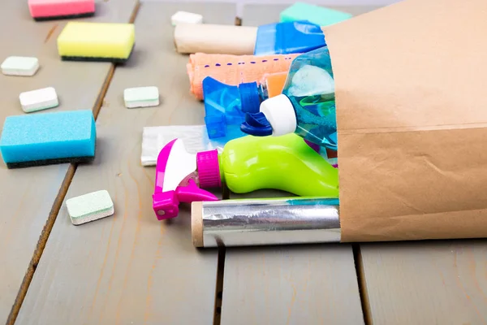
Please report the distance between the lens and the orange cloth at (x=233, y=68).

39.6 inches

I'd like the distance from the camera to the foil roll cardboard tube at (x=265, y=222).

30.7 inches

If I drew a straight line from the orange cloth at (x=233, y=68) to the cleaning product at (x=240, y=171), how long would it be?

8.3 inches

Distance of the spot at pixel (x=372, y=172) from the lens?

30.4 inches

How much distance separates the camera from the cleaning product at (x=240, y=171)?

32.9 inches

